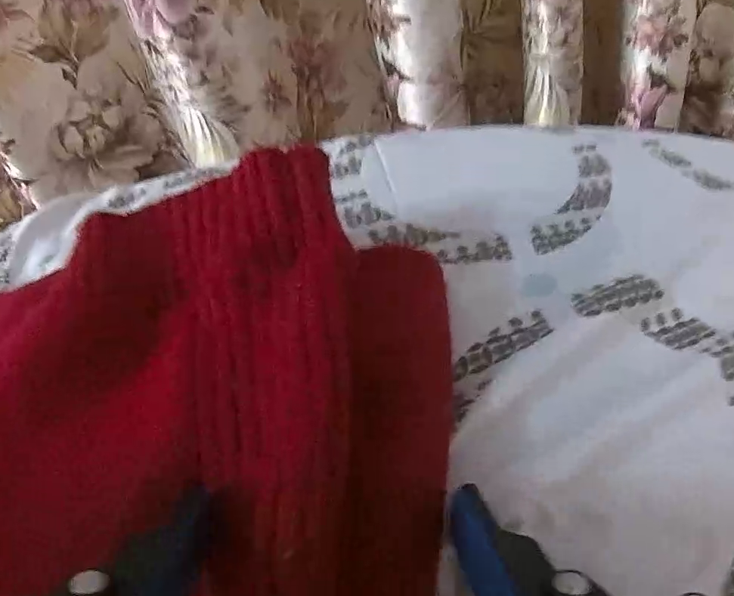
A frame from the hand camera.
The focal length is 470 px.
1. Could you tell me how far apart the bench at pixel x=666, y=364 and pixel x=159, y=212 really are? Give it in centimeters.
20.1
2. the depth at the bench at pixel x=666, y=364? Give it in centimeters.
14.9
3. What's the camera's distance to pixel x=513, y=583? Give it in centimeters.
7.2
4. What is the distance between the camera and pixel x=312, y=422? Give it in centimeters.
11.4
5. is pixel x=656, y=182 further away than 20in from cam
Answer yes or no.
no
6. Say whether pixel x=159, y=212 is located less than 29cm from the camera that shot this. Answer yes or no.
yes
